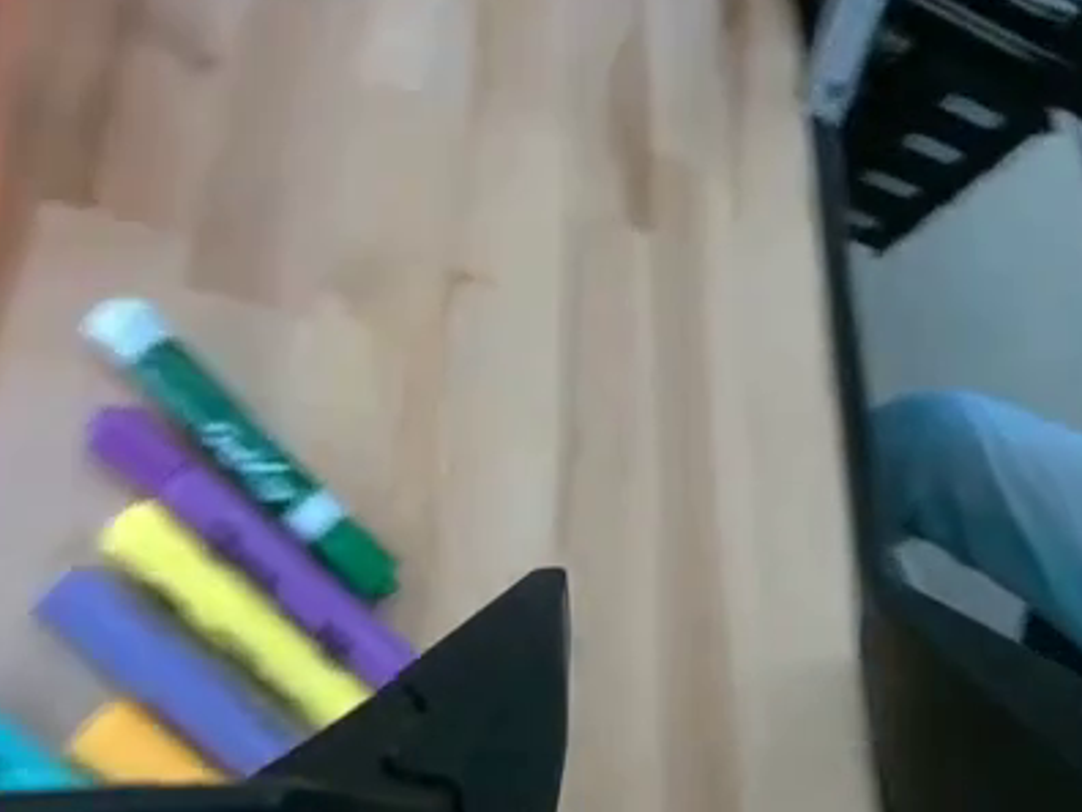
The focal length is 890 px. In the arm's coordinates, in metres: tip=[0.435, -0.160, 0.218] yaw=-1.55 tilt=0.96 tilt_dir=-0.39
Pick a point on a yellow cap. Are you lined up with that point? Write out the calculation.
Yellow cap: pixel (127, 747)
Going straight down, the gripper lands at: (348, 810)
Offset right in the picture ≈ -0.063 m
Offset up in the picture ≈ 0.009 m
Picture right, in the arm's axes = (cos(yaw), sin(yaw)) = (cos(-1.55), sin(-1.55)) = (0.021, -1.000)
Picture up, in the arm's axes = (-sin(yaw), cos(yaw)) = (1.000, 0.021)
Move = offset right × picture right + offset up × picture up = -0.063 × (0.021, -1.000) + 0.009 × (1.000, 0.021) = (0.008, 0.063) m
Target = tip + move = (0.435, -0.160) + (0.008, 0.063) = (0.443, -0.097) m
Distance to move = √(0.008² + 0.063²) = 0.064 m
Lined up (within 0.02 m)? 0.064 ≥ 0.02, so no
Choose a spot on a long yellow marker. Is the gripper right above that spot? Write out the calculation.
Long yellow marker: pixel (151, 545)
Going straight down, the gripper lands at: (348, 810)
Offset right in the picture ≈ -0.070 m
Offset up in the picture ≈ 0.063 m
Picture right, in the arm's axes = (cos(yaw), sin(yaw)) = (cos(-1.55), sin(-1.55)) = (0.021, -1.000)
Picture up, in the arm's axes = (-sin(yaw), cos(yaw)) = (1.000, 0.021)
Move = offset right × picture right + offset up × picture up = -0.070 × (0.021, -1.000) + 0.063 × (1.000, 0.021) = (0.062, 0.071) m
Target = tip + move = (0.435, -0.160) + (0.062, 0.071) = (0.497, -0.089) m
Distance to move = √(0.062² + 0.071²) = 0.094 m
Lined up (within 0.02 m)? 0.094 ≥ 0.02, so no
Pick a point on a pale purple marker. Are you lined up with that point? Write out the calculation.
Pale purple marker: pixel (157, 665)
Going straight down, the gripper lands at: (348, 810)
Offset right in the picture ≈ -0.060 m
Offset up in the picture ≈ 0.031 m
Picture right, in the arm's axes = (cos(yaw), sin(yaw)) = (cos(-1.55), sin(-1.55)) = (0.021, -1.000)
Picture up, in the arm's axes = (-sin(yaw), cos(yaw)) = (1.000, 0.021)
Move = offset right × picture right + offset up × picture up = -0.060 × (0.021, -1.000) + 0.031 × (1.000, 0.021) = (0.030, 0.061) m
Target = tip + move = (0.435, -0.160) + (0.030, 0.061) = (0.465, -0.099) m
Distance to move = √(0.030² + 0.061²) = 0.068 m
Lined up (within 0.02 m)? 0.068 ≥ 0.02, so no
